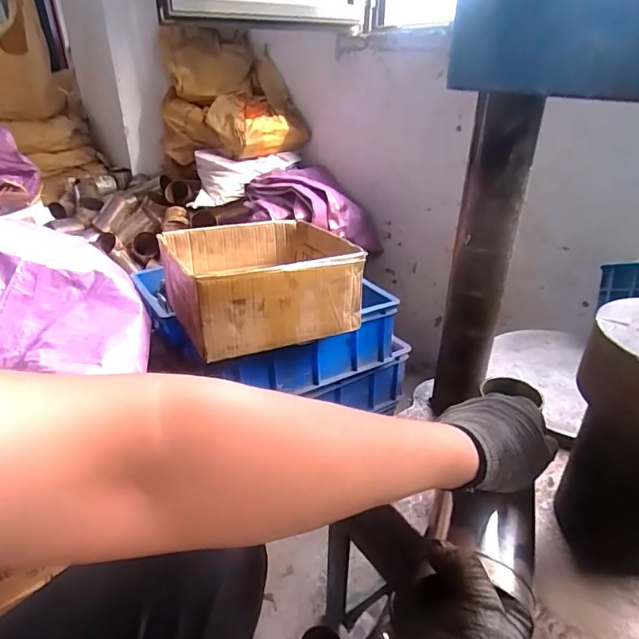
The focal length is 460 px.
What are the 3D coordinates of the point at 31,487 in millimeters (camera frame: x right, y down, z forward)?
(-129, 76, 208)

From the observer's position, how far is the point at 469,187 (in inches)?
19.54

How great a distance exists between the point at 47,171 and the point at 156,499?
85.05 inches

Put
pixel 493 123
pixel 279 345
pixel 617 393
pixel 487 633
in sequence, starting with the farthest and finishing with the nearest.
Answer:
pixel 279 345
pixel 493 123
pixel 617 393
pixel 487 633

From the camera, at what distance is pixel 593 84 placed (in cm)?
32.1

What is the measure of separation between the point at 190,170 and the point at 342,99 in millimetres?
622

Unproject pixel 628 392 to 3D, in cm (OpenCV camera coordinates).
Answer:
(24.8, 5.8, 37.1)

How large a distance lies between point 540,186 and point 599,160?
0.393 feet

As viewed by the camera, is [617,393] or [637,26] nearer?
[637,26]

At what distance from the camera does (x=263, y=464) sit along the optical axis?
0.868ft

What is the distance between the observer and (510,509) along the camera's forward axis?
0.399 m

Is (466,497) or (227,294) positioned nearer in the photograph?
(466,497)

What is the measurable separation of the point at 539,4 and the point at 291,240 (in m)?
0.662

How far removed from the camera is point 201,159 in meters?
1.603

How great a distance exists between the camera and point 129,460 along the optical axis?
0.234 meters

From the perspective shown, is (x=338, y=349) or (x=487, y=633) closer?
(x=487, y=633)

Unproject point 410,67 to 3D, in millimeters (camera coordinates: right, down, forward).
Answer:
(247, -682, 1255)

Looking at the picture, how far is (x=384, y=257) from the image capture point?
4.855 feet

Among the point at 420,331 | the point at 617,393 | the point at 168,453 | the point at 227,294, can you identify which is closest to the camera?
the point at 168,453

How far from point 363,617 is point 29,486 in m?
0.740

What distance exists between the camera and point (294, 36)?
1330 millimetres

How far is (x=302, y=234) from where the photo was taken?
950 millimetres

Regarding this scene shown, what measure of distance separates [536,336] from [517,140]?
1.348 feet
